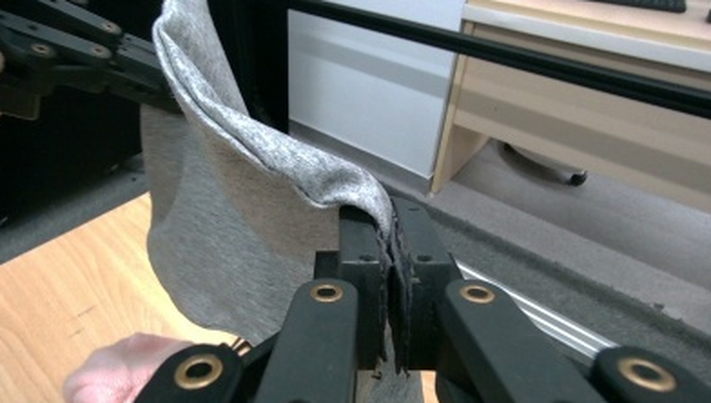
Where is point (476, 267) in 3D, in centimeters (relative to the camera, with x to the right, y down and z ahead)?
(39.6, 21.8, 130.3)

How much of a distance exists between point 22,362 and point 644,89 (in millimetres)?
1014

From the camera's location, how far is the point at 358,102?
5.296ft

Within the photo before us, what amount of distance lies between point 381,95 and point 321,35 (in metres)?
0.34

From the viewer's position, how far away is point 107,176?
62.34 inches

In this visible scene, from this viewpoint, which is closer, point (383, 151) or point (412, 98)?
point (412, 98)

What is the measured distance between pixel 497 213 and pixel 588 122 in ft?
1.56

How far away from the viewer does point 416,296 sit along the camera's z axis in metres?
0.08

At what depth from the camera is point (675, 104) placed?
723 mm

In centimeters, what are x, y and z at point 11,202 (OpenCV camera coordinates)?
(-114.3, 0.3, 126.5)

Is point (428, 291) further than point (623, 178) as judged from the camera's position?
No

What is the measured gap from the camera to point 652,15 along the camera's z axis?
1046 mm

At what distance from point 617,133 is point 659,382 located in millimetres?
1289

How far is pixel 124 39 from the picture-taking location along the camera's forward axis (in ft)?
0.60

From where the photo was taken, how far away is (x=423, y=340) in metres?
0.08

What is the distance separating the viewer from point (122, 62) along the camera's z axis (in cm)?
17.6

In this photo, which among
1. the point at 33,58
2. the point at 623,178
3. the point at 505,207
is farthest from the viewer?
the point at 505,207

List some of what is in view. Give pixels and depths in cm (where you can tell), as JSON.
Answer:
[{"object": "wooden desk", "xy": [597, 104], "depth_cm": 111.2}, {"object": "cloth", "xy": [225, 196]}]
